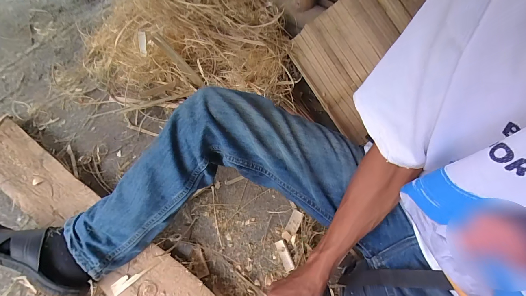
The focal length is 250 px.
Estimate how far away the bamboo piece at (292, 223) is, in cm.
63.9
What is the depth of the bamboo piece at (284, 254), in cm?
59.7
